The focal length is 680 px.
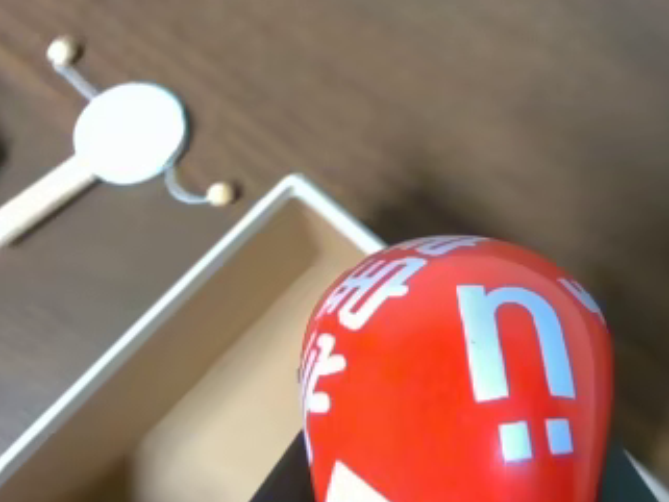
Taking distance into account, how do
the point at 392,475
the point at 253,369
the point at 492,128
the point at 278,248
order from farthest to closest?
the point at 492,128 → the point at 253,369 → the point at 278,248 → the point at 392,475

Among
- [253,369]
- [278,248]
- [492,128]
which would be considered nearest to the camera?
[278,248]

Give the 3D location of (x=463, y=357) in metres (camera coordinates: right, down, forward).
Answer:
(0.014, 0.011, 0.071)

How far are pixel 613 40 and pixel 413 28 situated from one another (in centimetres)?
11.2

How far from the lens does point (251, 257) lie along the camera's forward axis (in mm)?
253

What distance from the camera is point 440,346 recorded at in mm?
73

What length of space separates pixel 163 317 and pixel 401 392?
0.574 ft

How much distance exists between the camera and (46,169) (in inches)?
13.92

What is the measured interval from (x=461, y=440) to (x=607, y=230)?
288 mm

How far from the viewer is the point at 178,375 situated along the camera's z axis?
0.956 feet

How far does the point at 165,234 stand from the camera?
1.120 ft

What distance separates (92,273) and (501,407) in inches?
11.78

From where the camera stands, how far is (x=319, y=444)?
0.247 ft

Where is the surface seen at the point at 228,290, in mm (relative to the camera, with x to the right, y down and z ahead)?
(-38, 14, 263)

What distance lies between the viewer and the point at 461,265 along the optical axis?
0.265 ft

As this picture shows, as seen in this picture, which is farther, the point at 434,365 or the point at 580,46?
the point at 580,46

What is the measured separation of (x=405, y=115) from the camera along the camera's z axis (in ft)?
1.14

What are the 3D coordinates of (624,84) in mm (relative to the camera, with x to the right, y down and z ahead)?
(158, -91, 344)

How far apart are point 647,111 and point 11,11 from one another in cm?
34.1

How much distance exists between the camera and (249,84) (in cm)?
35.9

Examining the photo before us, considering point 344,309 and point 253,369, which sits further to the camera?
point 253,369

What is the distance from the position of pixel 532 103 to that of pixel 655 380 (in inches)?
6.05

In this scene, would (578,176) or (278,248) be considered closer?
(278,248)
